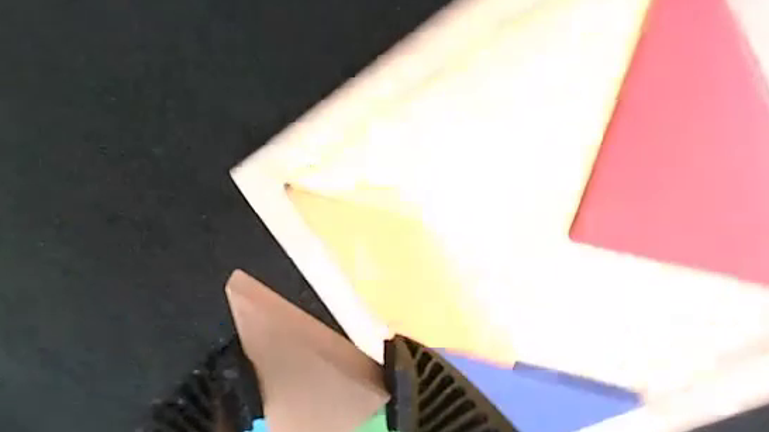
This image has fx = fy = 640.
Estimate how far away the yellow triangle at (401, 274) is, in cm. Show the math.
True span ≈ 2.7 cm
Endpoints: (363, 302), (438, 248)
Apparent span = sqrt((438 - 363)^2 + (302 - 248)^2) = 92 px
Distance = focal length * true span / apparent span = 640 * 2.7 / 92 = 18.8 cm
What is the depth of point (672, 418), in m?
0.193
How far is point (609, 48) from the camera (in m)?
0.144
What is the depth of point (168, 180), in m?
0.175
